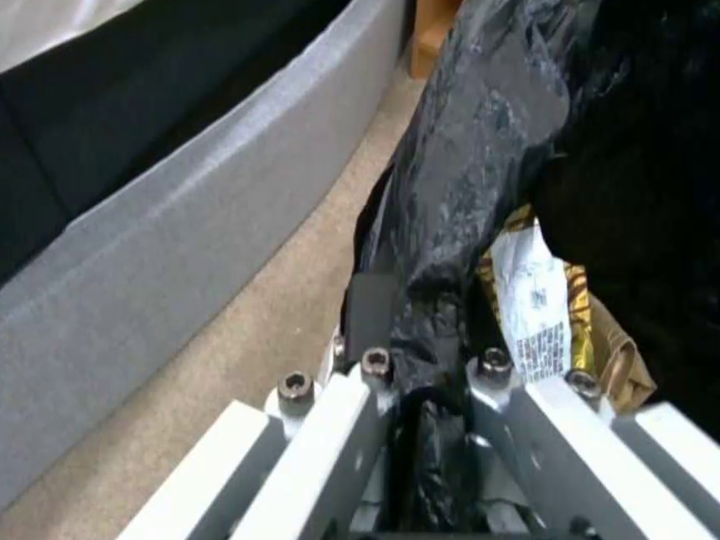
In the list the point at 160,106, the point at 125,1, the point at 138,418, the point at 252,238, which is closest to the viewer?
the point at 125,1

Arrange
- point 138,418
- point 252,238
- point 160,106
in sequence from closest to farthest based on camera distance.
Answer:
point 160,106 < point 138,418 < point 252,238

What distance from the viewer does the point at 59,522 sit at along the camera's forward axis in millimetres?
445

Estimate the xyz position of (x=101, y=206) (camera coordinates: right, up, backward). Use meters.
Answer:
(-0.265, 0.049, -0.424)

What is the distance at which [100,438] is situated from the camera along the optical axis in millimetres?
492

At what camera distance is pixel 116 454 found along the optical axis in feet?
1.587

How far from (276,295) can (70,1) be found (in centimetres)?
36.1

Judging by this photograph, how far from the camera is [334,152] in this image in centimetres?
68.1

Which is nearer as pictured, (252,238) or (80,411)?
(80,411)

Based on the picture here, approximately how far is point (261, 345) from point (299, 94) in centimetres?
26.4

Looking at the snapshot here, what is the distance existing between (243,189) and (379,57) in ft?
1.202

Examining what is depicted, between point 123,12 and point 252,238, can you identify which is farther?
point 252,238

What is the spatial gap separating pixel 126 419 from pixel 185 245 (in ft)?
0.584

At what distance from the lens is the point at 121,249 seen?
16.84 inches

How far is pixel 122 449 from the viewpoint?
0.486 m

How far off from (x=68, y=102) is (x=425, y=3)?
0.684 m

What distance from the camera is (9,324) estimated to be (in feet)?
1.215

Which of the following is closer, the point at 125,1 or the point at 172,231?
the point at 125,1

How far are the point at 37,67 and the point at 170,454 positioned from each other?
1.072ft

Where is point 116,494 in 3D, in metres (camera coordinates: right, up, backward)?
(-0.271, -0.188, -0.461)

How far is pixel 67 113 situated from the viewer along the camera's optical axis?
0.361 m

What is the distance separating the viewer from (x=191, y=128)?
0.479 metres

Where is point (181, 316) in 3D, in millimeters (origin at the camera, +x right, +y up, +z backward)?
(-228, -45, -529)
